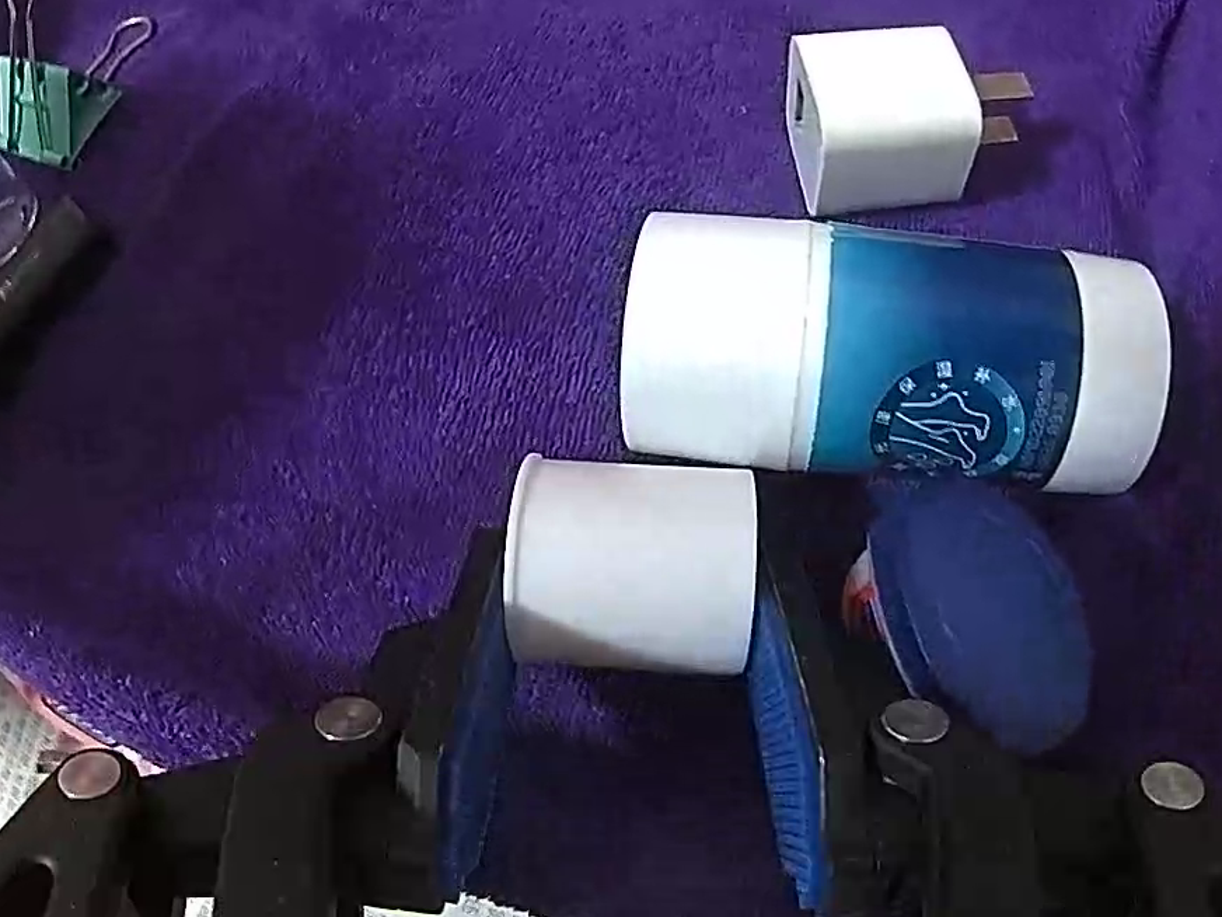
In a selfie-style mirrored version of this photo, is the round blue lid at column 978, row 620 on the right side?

No

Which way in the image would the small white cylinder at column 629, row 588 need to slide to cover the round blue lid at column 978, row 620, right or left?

Right

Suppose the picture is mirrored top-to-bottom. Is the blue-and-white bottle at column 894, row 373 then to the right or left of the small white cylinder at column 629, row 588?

Right

